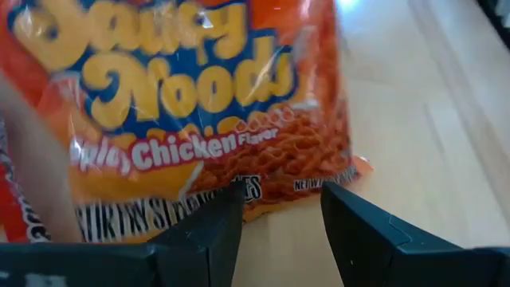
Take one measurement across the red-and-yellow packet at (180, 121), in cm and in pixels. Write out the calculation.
True size ≈ 11.9 cm
Endpoints: (45, 121), (347, 121)
Size in the image = 347 − 45 = 302 px
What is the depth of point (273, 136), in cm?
10.3
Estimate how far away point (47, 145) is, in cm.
11.9
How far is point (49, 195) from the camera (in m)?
0.11
